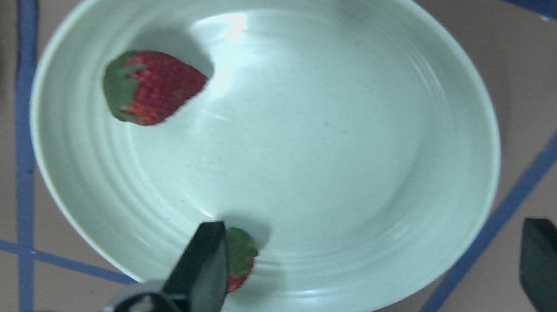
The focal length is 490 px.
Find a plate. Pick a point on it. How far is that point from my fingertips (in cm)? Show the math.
Where the fingertips would meet: pixel (372, 229), depth ≈ 15.9 cm
Plate: pixel (337, 138), depth ≈ 22.1 cm
Forward = object depth − fingertip depth = 22.1 − 15.9 = 6.2 cm
Right of the fingertips ≈ -1.2 cm
Down from the fingertips ≈ -2.6 cm
Total distance = √(forward² + right² + down²) = √(6.2² + (-1.2)² + (-2.6)²) = 6.8 cm
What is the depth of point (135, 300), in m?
0.099
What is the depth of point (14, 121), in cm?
23.5
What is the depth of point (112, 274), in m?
0.294
